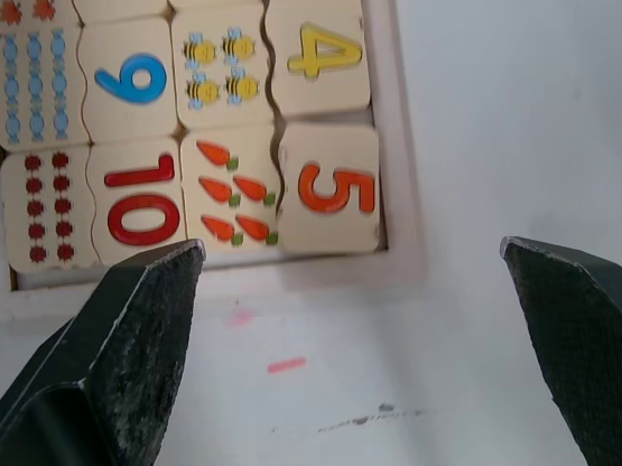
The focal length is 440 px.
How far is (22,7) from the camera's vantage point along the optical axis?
5.05 inches

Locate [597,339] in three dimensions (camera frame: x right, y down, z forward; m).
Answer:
(0.046, 0.017, 0.070)

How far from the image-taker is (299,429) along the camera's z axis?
131mm

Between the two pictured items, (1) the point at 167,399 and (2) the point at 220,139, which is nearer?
(1) the point at 167,399

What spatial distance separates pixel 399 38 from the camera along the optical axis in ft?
0.414

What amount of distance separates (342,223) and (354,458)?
70 millimetres

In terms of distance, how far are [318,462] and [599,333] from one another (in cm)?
9.2

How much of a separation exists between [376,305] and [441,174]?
0.043 meters

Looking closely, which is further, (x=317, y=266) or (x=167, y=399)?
(x=317, y=266)

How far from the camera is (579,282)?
75mm

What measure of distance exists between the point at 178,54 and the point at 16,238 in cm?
7.3

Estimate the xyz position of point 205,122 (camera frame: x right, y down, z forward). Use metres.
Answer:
(-0.030, -0.032, 0.126)

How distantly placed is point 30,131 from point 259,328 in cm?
9.0

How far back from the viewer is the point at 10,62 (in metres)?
0.129

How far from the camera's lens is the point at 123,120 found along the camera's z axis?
127 millimetres

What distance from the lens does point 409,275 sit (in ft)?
0.421

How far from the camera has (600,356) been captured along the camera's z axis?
0.229ft

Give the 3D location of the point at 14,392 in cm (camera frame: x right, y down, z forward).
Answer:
(-3.8, 2.0, 5.5)

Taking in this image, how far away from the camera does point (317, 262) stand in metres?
0.129

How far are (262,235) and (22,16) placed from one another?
98 mm
